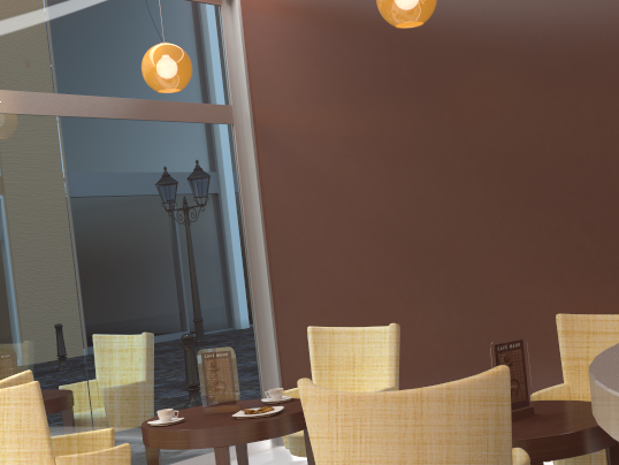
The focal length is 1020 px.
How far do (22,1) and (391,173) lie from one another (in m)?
2.61

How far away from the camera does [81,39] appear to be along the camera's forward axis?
6.96m

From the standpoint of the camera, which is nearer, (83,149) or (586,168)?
(586,168)

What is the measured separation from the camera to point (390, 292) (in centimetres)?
711

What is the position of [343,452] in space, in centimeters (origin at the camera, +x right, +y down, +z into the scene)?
(11, 70, 321)

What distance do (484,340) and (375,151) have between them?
1.55 m

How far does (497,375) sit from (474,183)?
3.55m

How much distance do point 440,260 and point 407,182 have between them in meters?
0.59

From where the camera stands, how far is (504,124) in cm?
636

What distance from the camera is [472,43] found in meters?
6.52

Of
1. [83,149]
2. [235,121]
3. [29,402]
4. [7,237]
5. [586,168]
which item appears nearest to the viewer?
[29,402]

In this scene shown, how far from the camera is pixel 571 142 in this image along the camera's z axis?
6.00 m

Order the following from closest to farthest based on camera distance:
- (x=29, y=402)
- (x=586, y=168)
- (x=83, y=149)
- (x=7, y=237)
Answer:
(x=29, y=402), (x=586, y=168), (x=7, y=237), (x=83, y=149)

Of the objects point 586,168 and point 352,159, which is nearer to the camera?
point 586,168

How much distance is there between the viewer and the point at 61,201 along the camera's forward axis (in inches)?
264

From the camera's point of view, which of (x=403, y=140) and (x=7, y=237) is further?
(x=403, y=140)

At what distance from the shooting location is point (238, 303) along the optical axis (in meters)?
7.76

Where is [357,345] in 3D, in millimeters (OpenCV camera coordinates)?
(283, 671, 6011)

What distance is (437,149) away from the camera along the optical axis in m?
6.76

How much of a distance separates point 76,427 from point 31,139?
184 centimetres

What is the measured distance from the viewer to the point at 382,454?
3121 mm

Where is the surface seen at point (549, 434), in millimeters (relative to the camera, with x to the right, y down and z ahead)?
(884, 744, 3677)

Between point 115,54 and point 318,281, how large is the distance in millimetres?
2126
